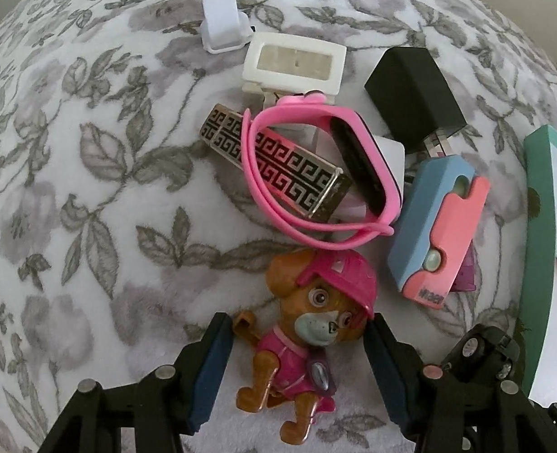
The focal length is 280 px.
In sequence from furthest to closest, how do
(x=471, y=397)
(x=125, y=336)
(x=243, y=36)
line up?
1. (x=243, y=36)
2. (x=125, y=336)
3. (x=471, y=397)

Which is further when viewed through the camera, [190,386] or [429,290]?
[429,290]

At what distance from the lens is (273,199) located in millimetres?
91

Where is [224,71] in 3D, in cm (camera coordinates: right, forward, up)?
(-3.4, 15.1, 9.6)

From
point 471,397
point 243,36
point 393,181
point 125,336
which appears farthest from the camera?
point 243,36

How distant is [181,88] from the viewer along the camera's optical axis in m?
0.148

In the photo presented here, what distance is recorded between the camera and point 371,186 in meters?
0.096

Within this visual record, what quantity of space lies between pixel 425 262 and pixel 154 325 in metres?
0.129

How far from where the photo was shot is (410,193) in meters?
0.112

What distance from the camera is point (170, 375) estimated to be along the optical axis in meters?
0.072

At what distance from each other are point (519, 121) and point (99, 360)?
0.348m

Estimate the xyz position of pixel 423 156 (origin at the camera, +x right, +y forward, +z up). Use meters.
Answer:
(0.084, 0.144, 0.043)

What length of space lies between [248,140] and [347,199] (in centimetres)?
4.2

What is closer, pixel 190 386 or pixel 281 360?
pixel 190 386

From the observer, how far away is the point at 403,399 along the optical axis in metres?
0.062

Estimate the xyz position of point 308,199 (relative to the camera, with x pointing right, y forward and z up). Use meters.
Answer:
(0.010, 0.092, 0.009)

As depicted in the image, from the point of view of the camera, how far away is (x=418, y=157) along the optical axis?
14.4 centimetres

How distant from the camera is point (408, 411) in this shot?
0.192 ft

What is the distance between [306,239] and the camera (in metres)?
0.092

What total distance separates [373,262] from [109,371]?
149 millimetres

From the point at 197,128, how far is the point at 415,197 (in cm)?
11.6

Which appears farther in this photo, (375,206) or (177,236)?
(177,236)

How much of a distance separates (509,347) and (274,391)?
0.372 feet
